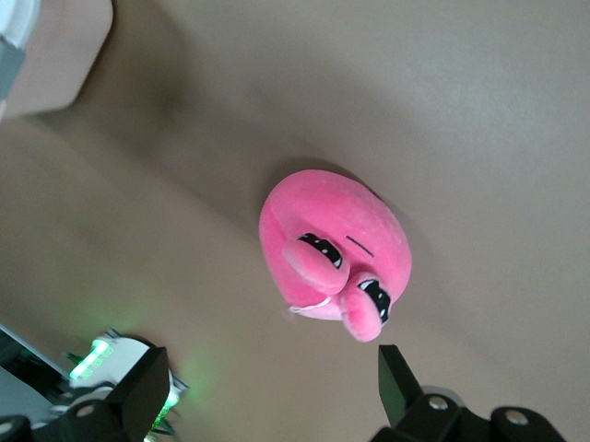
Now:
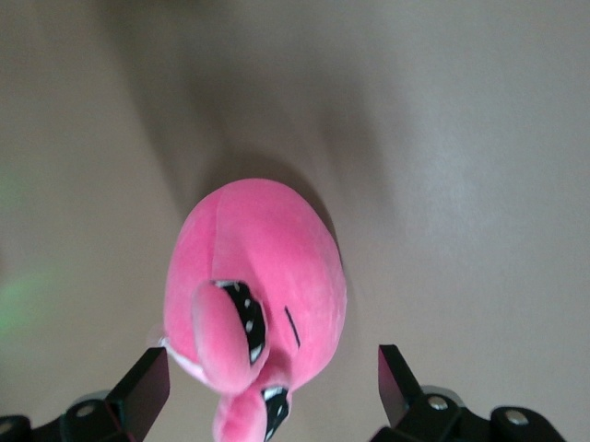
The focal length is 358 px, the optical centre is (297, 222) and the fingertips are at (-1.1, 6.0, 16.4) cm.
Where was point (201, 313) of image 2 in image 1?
[291, 255]
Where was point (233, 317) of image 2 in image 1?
[310, 247]
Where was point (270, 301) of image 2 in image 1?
[334, 237]
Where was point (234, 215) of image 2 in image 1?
[282, 204]
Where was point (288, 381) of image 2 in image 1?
[376, 277]
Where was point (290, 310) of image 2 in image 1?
[351, 236]
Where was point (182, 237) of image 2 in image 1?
[262, 239]
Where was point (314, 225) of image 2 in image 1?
[336, 179]
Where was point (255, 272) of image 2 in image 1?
[314, 226]
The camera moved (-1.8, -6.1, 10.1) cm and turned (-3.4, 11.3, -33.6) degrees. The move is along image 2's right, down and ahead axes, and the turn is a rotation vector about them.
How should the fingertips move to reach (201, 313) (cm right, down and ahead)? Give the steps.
In image 1: (291, 255)
Lens distortion: small
With the camera's turn undone = (291, 255) rotated by (3.4, -11.3, 33.6) degrees = (212, 206)
Parallax in y = 206 − 313 = -107 px
Pixels from centre = 206 − 222 = -16 px
Depth = (focal length × move down − pixels from centre × move ahead) ÷ parallax = (358 × (-6.1) − (-16) × 10.1) ÷ (-107) = (-2183.8 − (-161.6)) ÷ (-107) = -2022.2 ÷ (-107) = 18.9 cm
Right of the camera = (x − centre x) × depth ÷ focal length = (201 − 297) × 18.9 ÷ 358 = -5.1 cm
Down from the camera = (y − centre y) × depth ÷ focal length = (313 − 222) × 18.9 ÷ 358 = 4.8 cm
Offset = (right, down, depth) − fingertips = (-5.1, 4.8, 18.9) − (-1.1, 6.0, 16.4) = (-4.0, -1.2, 2.5) cm
If I closed now, would that point be between the fingertips? no
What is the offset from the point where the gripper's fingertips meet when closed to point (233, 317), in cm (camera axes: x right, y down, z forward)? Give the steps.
In image 1: (310, 247)
Lens distortion: small
With the camera's turn undone = (310, 247) rotated by (3.4, -11.3, 33.6) degrees = (233, 210)
Parallax in y = 210 − 317 = -107 px
Pixels from centre = 210 − 222 = -12 px
Depth = (focal length × move down − pixels from centre × move ahead) ÷ parallax = (358 × (-6.1) − (-12) × 10.1) ÷ (-107) = (-2183.8 − (-121.2)) ÷ (-107) = -2062.6 ÷ (-107) = 19.3 cm
Right of the camera = (x − centre x) × depth ÷ focal length = (233 − 297) × 19.3 ÷ 358 = -3.5 cm
Down from the camera = (y − centre y) × depth ÷ focal length = (317 − 222) × 19.3 ÷ 358 = 5.1 cm
Offset = (right, down, depth) − fingertips = (-3.5, 5.1, 19.3) − (-1.1, 6.0, 16.4) = (-2.4, -0.9, 2.9) cm
If I closed now, would that point be between the fingertips? no
